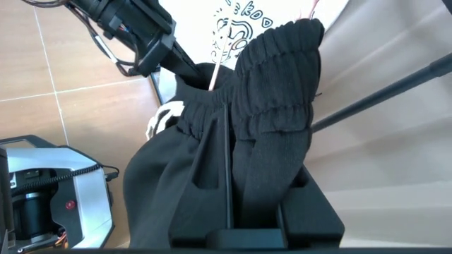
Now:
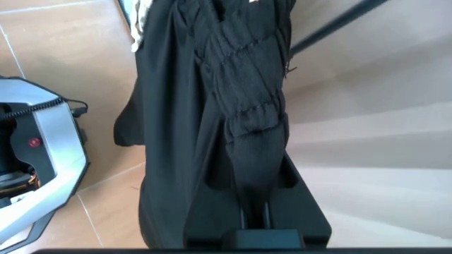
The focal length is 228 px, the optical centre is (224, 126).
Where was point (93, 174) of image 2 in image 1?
[113, 237]
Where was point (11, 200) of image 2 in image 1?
out of view
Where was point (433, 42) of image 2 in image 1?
[423, 128]
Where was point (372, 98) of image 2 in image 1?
[380, 172]
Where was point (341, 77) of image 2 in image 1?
[349, 151]
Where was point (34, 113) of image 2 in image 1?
[75, 177]
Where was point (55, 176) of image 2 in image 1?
[82, 238]
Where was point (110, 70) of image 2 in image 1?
[140, 137]
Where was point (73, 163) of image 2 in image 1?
[101, 225]
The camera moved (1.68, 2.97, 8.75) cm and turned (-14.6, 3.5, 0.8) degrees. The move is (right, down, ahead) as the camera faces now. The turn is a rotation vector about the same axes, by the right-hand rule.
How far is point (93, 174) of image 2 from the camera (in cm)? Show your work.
Match in image 1: (113, 237)
Lens distortion: small
Without the rotation = (113, 237) rotated by (14.6, -3.5, -0.8) degrees = (107, 175)
Disparity in x = 107 - 93 = 14 px
Pixels from centre = 107 - 224 = -117 px
Depth = (focal length · move right - pixels from centre · move ahead) / disparity = (228 · 1.68 - (-117) · 8.75) / 14 = (383.04 - (-1023.75)) / 14 = 1406.79 / 14 = 100.5 cm
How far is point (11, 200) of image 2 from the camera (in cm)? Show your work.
Match in image 1: out of view, so can't triangulate
Estimated depth ≈ 75.2 cm
